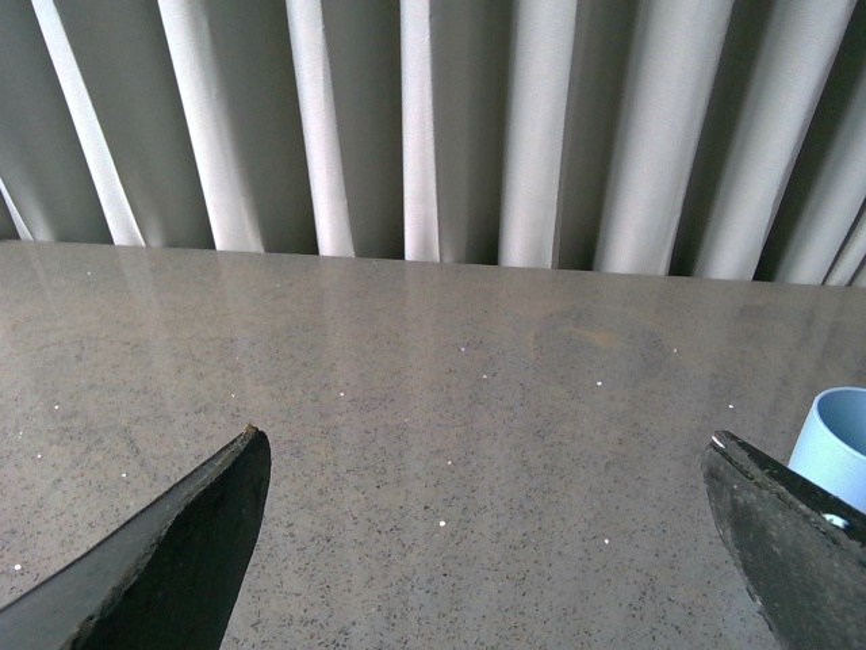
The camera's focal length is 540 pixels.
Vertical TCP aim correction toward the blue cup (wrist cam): Down
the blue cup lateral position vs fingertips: 22.2 centimetres to the right
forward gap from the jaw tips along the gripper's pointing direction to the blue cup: 15.5 centimetres
